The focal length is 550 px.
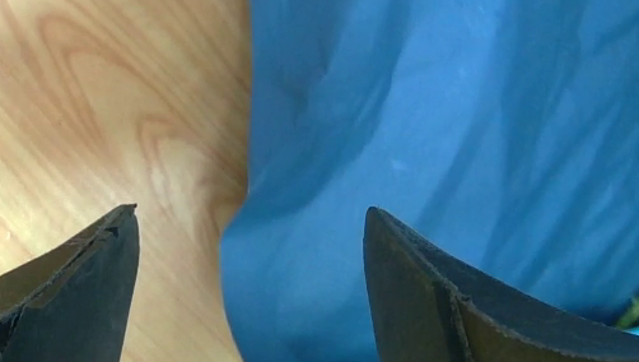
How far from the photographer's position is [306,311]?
22.6cm

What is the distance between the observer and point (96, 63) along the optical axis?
0.16 meters

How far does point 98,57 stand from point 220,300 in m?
0.10

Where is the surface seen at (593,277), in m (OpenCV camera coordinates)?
(0.139, 0.049, 0.302)

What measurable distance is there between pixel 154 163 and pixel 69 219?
0.03m

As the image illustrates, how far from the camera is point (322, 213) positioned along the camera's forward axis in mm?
213

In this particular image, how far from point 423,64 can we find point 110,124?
0.11m

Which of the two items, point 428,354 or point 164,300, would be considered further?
point 164,300

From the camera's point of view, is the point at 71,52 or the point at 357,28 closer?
the point at 71,52

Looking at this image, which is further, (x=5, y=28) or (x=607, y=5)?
(x=607, y=5)

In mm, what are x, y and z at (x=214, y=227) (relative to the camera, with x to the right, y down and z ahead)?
(-39, 17, 199)

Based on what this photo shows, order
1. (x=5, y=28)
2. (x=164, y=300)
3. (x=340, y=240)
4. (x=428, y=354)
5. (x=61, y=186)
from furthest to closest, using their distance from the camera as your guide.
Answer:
(x=340, y=240) > (x=164, y=300) > (x=61, y=186) > (x=5, y=28) > (x=428, y=354)

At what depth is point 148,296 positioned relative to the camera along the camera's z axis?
7.76 inches

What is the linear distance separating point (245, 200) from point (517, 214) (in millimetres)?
133

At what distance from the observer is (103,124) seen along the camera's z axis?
168 mm

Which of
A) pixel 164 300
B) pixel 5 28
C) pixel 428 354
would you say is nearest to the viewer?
pixel 428 354

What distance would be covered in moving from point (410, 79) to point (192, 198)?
0.09m

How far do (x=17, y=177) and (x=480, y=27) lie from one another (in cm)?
17.1

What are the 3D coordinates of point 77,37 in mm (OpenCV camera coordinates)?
(-73, -43, 155)

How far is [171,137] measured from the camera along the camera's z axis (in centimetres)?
17.9

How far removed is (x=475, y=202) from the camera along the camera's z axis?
0.809ft

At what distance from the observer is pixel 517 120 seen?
238 mm

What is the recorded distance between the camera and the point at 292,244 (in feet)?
0.69
